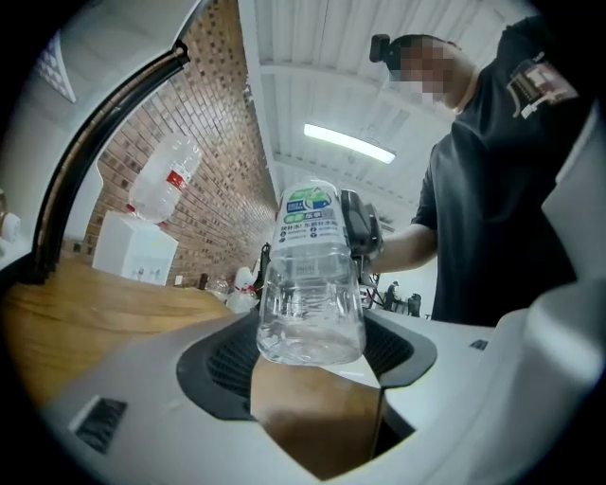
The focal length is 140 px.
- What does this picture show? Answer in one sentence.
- A fisheye view shows a clear labelled plastic bottle held up close to the camera, with a person in a dark T-shirt standing to the right in a room with a tiled wall.
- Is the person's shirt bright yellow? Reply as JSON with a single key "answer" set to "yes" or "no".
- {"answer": "no"}
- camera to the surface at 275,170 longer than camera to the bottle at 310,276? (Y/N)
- Y.
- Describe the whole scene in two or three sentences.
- A clear plastic bottle with a white, green and blue label is held in the middle of a fisheye view, above a pale device with black parts. A person in a black T-shirt, with their face blurred out, stands on the right. Behind them are a brown tiled wall, a wooden surface, a large clear water jug on a white box-like unit, and a white ceiling with a bright light.
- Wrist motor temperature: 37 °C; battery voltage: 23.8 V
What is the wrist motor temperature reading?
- 37 °C
